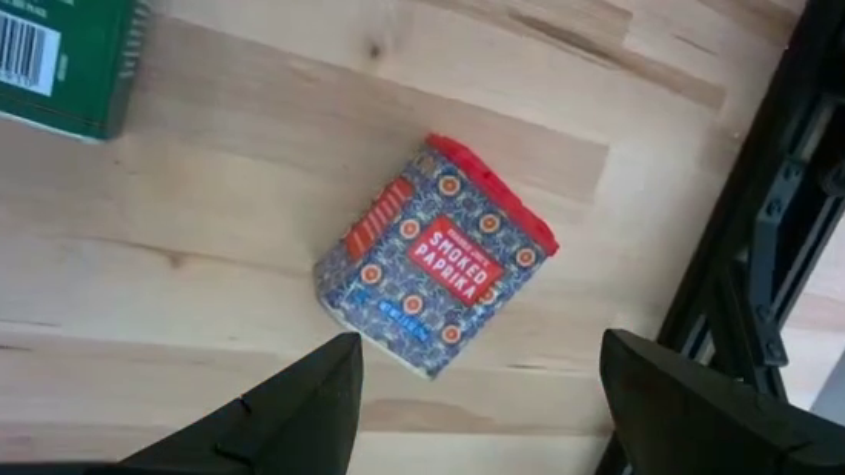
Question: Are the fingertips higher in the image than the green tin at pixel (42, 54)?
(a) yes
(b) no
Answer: (b) no

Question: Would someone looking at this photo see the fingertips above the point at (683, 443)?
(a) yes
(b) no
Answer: (a) yes

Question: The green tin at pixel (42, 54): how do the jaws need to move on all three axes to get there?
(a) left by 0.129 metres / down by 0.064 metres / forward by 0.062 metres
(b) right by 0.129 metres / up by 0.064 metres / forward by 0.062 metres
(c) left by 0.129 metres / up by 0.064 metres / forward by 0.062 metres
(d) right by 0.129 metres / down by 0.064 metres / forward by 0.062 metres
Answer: (c) left by 0.129 metres / up by 0.064 metres / forward by 0.062 metres

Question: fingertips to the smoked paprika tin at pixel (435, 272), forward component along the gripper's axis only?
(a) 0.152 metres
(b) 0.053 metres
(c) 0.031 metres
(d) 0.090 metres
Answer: (d) 0.090 metres

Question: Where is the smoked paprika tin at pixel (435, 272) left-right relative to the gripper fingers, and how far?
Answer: Left by 0.015 metres.

